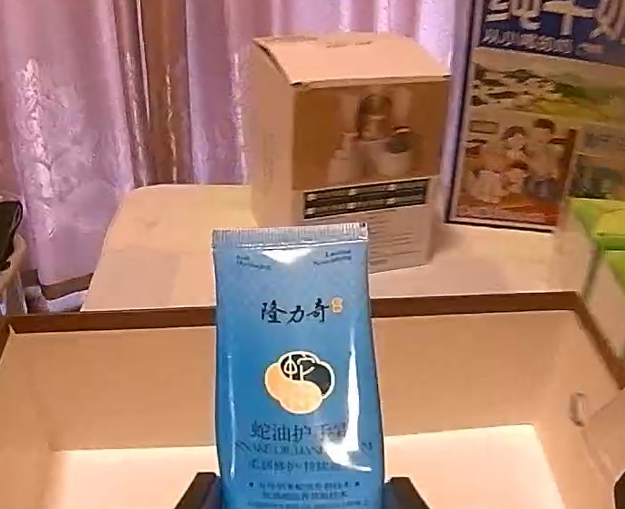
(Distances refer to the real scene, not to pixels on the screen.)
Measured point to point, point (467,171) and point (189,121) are 983 millimetres apart.
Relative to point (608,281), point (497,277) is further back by 142 millimetres.
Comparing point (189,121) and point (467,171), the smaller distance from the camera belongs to point (467,171).
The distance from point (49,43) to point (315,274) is 1478 millimetres.
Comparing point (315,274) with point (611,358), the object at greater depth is point (611,358).
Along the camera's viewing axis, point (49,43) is 1432 millimetres out.
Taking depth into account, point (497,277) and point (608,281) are 149 millimetres apart.
